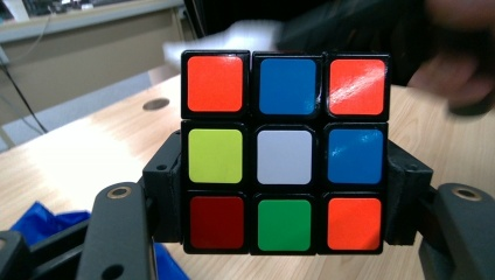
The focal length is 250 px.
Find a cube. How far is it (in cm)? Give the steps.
Location: (285, 153)
Opposite edges: (182, 151), (385, 155)
Size in the image = sqrt((385 - 182)^2 + (155 - 151)^2) = 203 px
True size: about 5.8 cm
Distance = focal length * true size / size in the image = 250 * 5.8 / 203 = 7.1 cm
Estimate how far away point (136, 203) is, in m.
0.065
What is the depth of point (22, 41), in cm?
117.0
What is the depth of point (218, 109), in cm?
7.3
